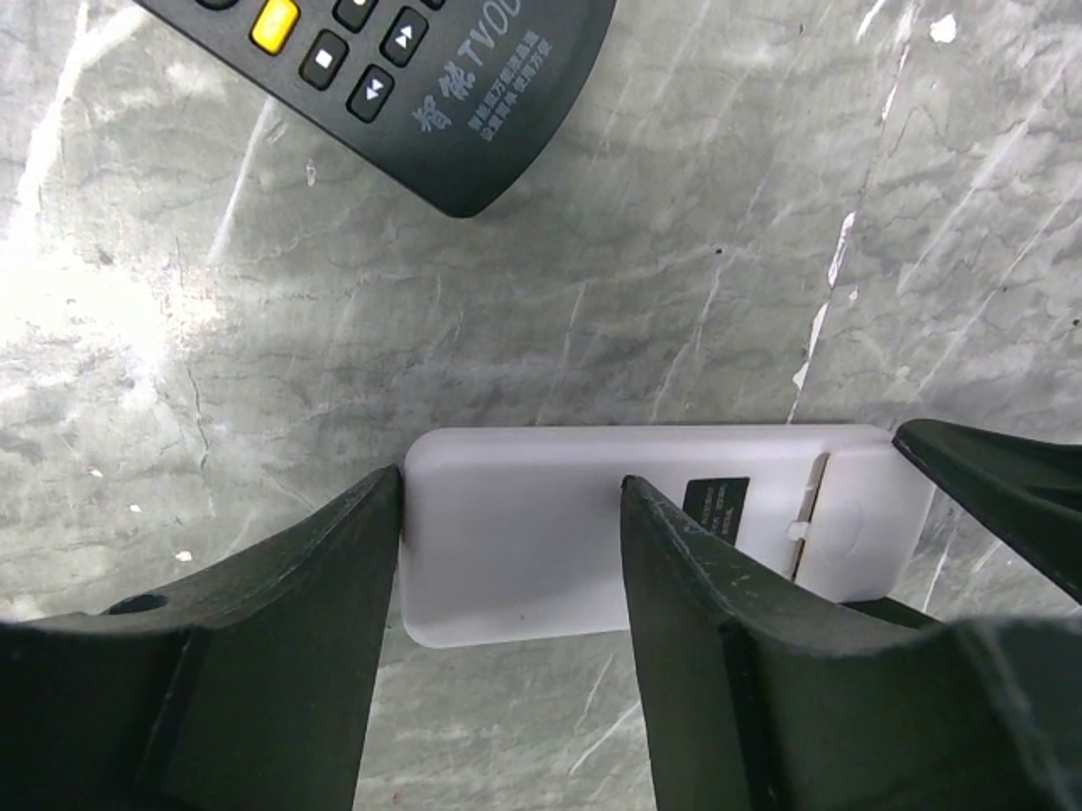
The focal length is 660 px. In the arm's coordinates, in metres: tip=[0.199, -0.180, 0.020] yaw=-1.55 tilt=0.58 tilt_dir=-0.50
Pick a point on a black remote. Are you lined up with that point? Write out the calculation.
Black remote: at (448, 92)
Going straight down, the gripper lands at: (512, 488)
Gap right in the picture ≈ -0.013 m
Gap up in the picture ≈ 0.079 m
Picture right, in the arm's axes = (cos(yaw), sin(yaw)) = (cos(-1.55), sin(-1.55)) = (0.021, -1.000)
Picture up, in the arm's axes = (-sin(yaw), cos(yaw)) = (1.000, 0.021)
Move = gap right × picture right + gap up × picture up = -0.013 × (0.021, -1.000) + 0.079 × (1.000, 0.021) = (0.079, 0.015) m
New position = tip + move = (0.199, -0.180) + (0.079, 0.015) = (0.278, -0.165) m
Length of the move = √(0.079² + 0.015²) = 0.080 m
Lined up (within 0.02 m)? 0.080 ≥ 0.02, so no
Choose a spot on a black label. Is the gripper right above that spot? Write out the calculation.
Black label: at (712, 502)
Going straight down, the gripper lands at: (512, 488)
Gap right in the picture ≈ 0.049 m
Gap up in the picture ≈ -0.009 m
Picture right, in the arm's axes = (cos(yaw), sin(yaw)) = (cos(-1.55), sin(-1.55)) = (0.021, -1.000)
Picture up, in the arm's axes = (-sin(yaw), cos(yaw)) = (1.000, 0.021)
Move = gap right × picture right + gap up × picture up = 0.049 × (0.021, -1.000) + (-0.009) × (1.000, 0.021) = (-0.008, -0.049) m
New position = tip + move = (0.199, -0.180) + (-0.008, -0.049) = (0.191, -0.229) m
Length of the move = √((-0.008)² + (-0.049)²) = 0.050 m
Lined up (within 0.02 m)? 0.050 ≥ 0.02, so no
